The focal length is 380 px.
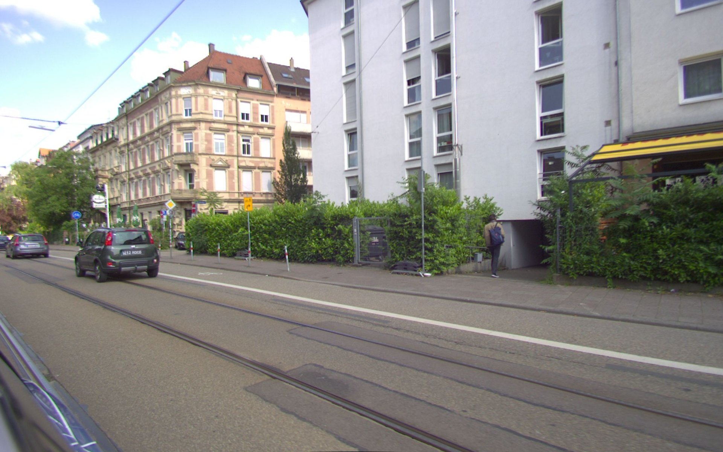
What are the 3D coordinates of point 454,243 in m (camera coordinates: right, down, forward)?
(3.14, 0.58, 11.97)

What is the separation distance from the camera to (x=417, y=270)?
1135cm

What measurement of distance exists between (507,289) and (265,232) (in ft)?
37.5

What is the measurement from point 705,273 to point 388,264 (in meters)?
7.77

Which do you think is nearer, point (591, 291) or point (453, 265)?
point (591, 291)

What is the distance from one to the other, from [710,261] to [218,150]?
4316cm

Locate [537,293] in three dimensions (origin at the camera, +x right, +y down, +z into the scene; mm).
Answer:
(4043, 1492, 8358)

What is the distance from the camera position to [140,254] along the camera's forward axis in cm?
1035

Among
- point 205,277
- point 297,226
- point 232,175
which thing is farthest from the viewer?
point 232,175

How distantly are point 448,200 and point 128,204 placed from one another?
153 feet

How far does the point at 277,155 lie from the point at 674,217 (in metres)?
37.0

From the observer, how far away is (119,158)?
48.3 metres

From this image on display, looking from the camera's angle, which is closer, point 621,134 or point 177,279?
point 177,279

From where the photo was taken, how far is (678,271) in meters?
7.64

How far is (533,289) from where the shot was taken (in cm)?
887

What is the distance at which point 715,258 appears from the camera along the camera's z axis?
733 cm

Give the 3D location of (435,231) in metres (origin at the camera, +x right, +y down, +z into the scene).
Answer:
(2.45, 0.20, 11.57)

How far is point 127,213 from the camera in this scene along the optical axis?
154ft

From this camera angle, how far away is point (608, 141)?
1338 centimetres

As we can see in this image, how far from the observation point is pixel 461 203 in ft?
40.7

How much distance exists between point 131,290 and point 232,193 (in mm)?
30053

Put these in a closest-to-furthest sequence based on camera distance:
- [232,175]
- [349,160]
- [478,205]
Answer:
[478,205] → [349,160] → [232,175]

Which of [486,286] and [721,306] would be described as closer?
[721,306]
